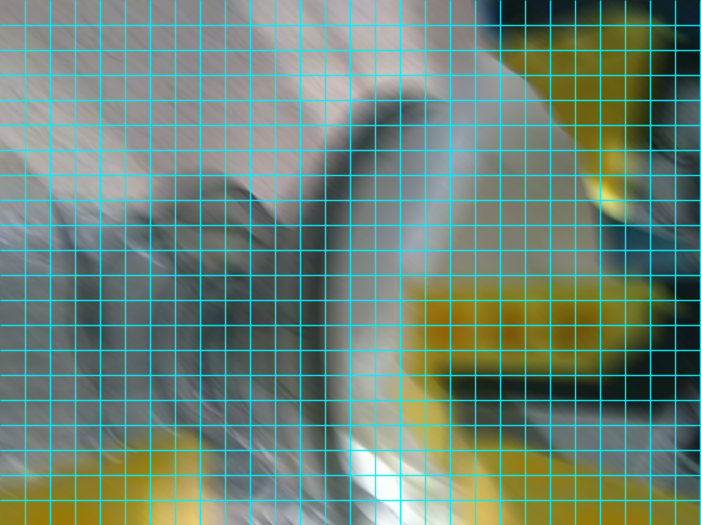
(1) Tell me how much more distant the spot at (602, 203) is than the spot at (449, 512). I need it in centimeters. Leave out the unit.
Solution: 6.9
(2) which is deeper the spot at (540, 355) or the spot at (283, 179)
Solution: spot at (283, 179)
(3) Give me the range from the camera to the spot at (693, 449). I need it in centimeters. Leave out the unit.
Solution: 11.1
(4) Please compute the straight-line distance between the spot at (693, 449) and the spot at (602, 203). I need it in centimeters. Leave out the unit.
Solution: 8.8
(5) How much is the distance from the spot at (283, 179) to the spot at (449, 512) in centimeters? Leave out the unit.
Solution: 26.3
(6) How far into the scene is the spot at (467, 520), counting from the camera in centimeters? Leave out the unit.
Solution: 9.0
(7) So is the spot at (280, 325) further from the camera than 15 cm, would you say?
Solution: No
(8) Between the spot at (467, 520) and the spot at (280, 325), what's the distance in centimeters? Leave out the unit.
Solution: 3.9
